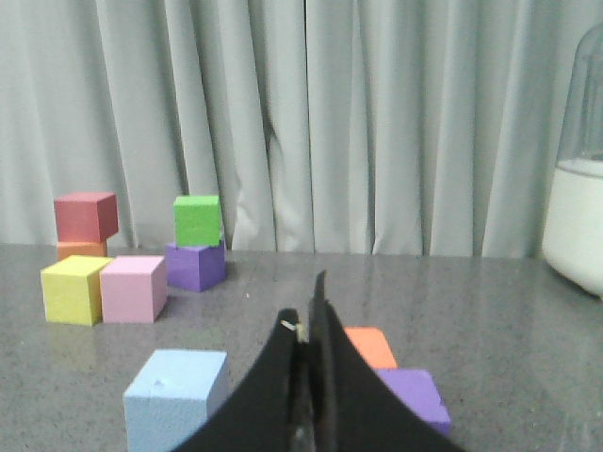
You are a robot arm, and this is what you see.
Distance, the spot at pixel (x=394, y=105) to the spot at pixel (x=236, y=410), in centimetres?

72.3

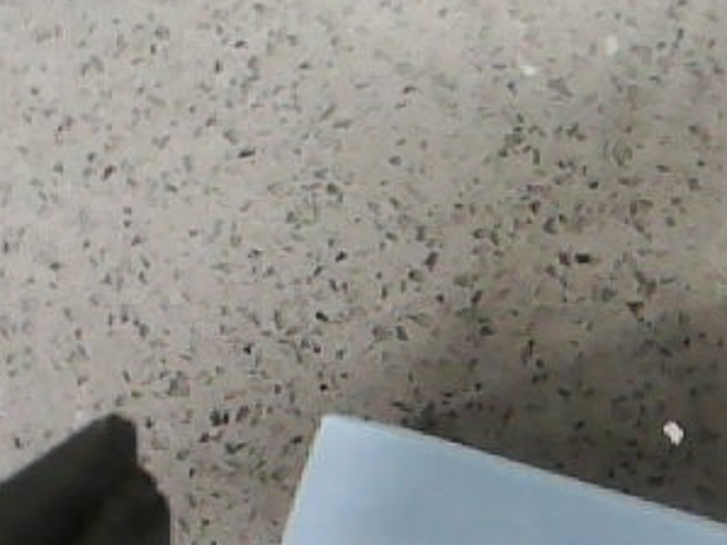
Distance, the spot at pixel (x=64, y=339) to the spot at pixel (x=113, y=8), in centimetres?

6.2

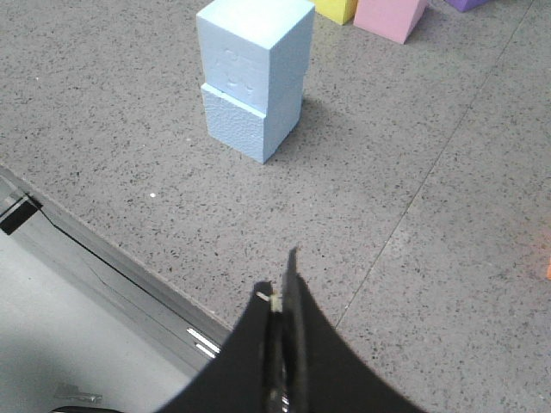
Distance, the spot at pixel (x=89, y=372) to the spot at pixel (x=209, y=52), in centimetres?

100.2

